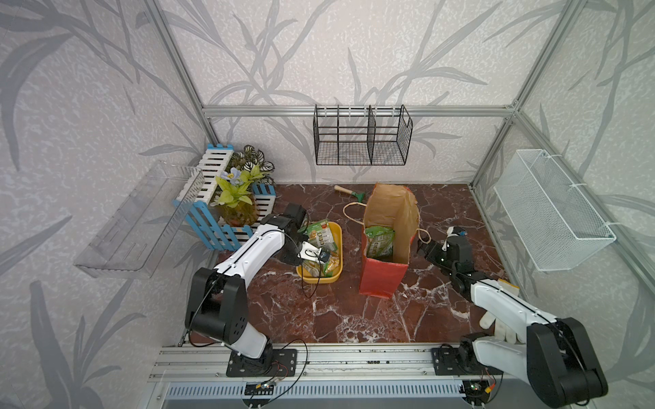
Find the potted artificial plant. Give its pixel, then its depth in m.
(237, 197), 0.851 m
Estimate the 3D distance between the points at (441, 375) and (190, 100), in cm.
122.3
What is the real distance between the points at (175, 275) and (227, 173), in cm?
38.5
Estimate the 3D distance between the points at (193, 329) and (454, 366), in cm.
70.9
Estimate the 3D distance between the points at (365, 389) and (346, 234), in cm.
52.7
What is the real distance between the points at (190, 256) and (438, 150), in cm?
110.6
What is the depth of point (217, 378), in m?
0.729
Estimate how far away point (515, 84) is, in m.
0.907
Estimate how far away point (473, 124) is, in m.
1.036
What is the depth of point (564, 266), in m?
0.738
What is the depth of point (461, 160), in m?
1.185
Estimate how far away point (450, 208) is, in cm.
114.6
